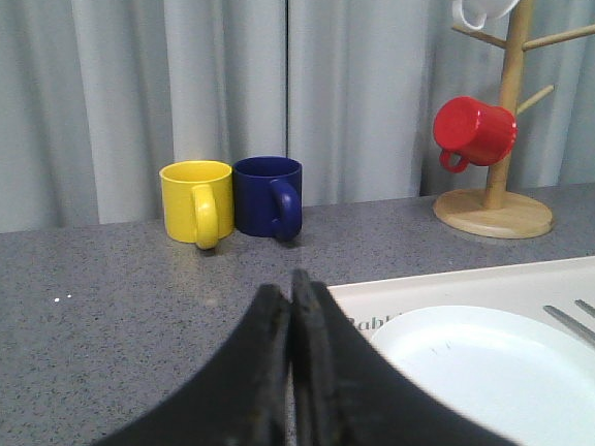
Check: the surface at (83, 82) nearer than 38 cm to camera?
No
How far is it from the surface at (83, 82) over to the surface at (72, 16)? Give it in centimeters. Leave out the unit.
7.5
Tell me: the surface at (258, 298) or the surface at (440, 231), which is nearer the camera?
surface at (258, 298)
Work out how far the surface at (334, 444) is from the camera's viewpoint. Give it in centimeters. Leave out the unit.
7.1
